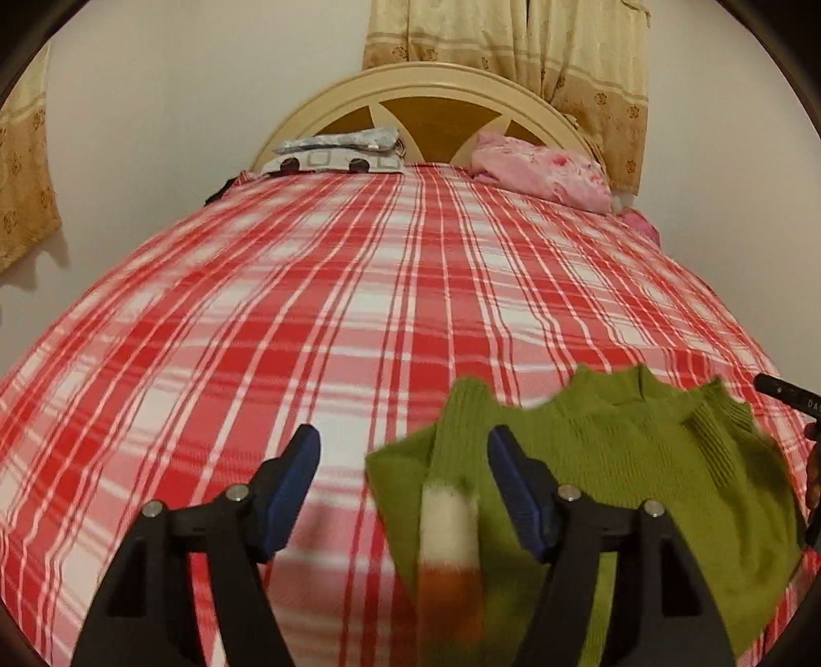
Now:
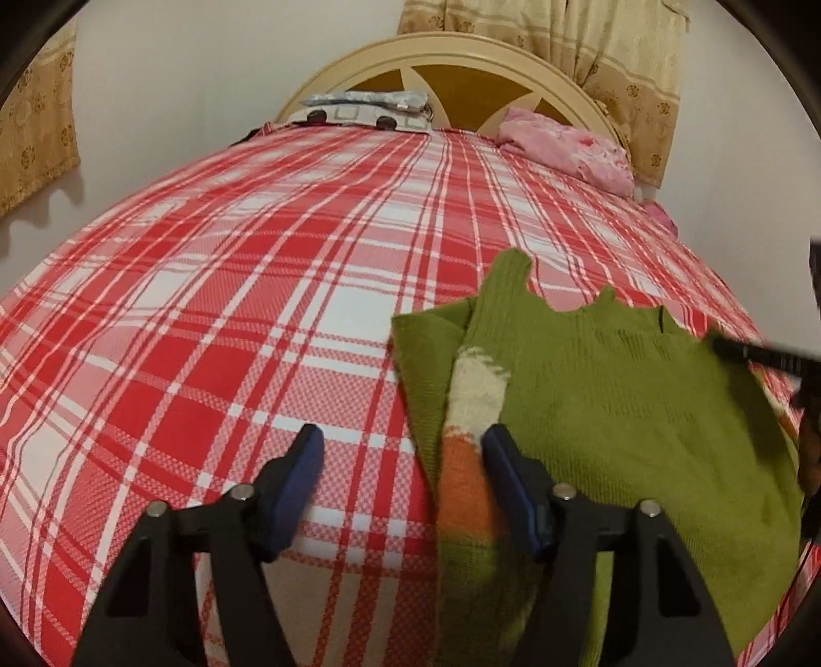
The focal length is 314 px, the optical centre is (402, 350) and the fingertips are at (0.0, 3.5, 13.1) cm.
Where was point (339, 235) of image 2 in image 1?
[312, 345]
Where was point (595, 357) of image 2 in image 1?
[568, 459]
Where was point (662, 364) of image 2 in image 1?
[642, 447]
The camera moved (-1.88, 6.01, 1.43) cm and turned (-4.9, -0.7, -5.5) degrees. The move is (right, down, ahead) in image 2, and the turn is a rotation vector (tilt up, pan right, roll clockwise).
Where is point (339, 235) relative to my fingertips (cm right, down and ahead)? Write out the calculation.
Match in image 1: (312, 345)
Lens distortion: too large to triangulate
Depth by eye ≈ 24.2 cm
Right of the camera ≈ -5.2 cm
Down from the camera ≈ -9.4 cm
Offset = (right, down, depth) − fingertips = (-5.2, -9.4, 24.2) − (0.0, 3.5, 13.1) = (-5.2, -12.9, 11.1) cm
Would the fingertips close on that exact spot? no
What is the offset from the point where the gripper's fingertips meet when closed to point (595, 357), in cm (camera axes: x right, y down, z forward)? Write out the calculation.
Match in image 1: (568, 459)
Lens distortion: too large to triangulate
Depth by eye ≈ 17.1 cm
Right of the camera ≈ 12.3 cm
Down from the camera ≈ 0.5 cm
Offset = (right, down, depth) − fingertips = (12.3, 0.5, 17.1) − (0.0, 3.5, 13.1) = (12.3, -3.0, 4.0) cm
Would the fingertips close on that exact spot? no
